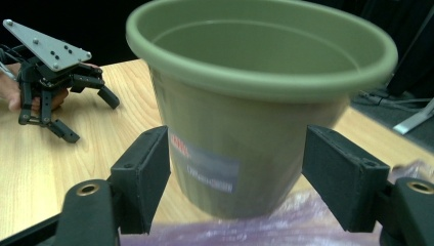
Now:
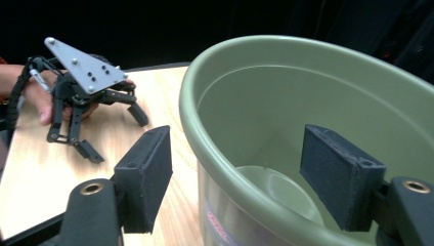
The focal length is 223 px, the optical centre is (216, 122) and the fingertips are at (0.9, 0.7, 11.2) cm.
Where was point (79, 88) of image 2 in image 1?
[44, 67]
